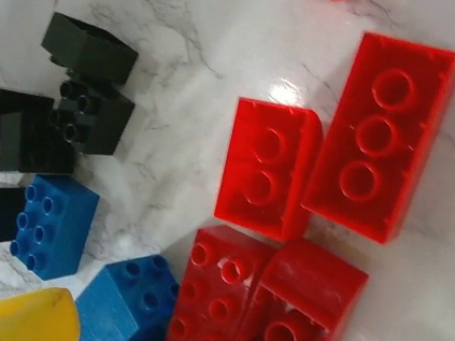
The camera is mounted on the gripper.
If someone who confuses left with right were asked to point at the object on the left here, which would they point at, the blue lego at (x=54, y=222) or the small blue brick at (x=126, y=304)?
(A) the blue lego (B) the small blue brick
(B) the small blue brick
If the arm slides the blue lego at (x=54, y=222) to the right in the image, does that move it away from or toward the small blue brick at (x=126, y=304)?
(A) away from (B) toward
(B) toward
